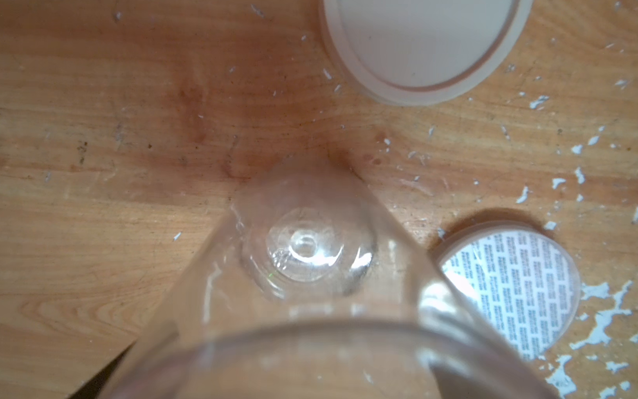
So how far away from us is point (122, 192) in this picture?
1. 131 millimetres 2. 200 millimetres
1
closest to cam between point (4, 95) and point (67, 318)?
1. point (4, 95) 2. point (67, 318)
1
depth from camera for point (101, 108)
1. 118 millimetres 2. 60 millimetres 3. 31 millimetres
1
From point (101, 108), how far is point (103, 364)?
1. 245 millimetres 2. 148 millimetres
2
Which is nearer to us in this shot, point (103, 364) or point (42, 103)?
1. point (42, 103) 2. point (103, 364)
1
